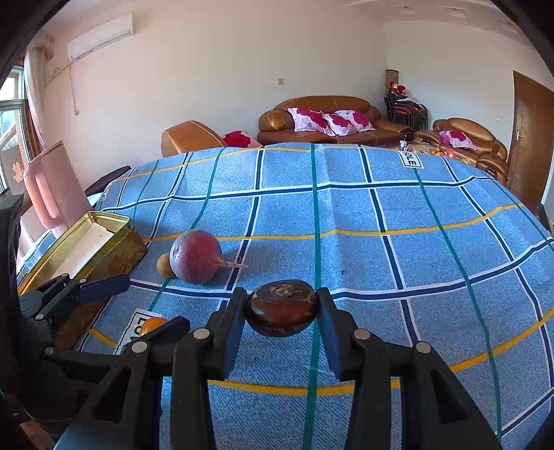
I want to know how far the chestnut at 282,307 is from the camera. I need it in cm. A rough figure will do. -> 10 cm
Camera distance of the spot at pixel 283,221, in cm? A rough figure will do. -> 25 cm
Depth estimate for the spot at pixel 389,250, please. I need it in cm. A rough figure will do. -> 20 cm
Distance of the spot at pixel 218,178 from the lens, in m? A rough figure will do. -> 0.31 m
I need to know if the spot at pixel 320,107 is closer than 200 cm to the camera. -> no
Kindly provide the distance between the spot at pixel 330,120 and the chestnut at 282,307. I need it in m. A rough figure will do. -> 2.52 m
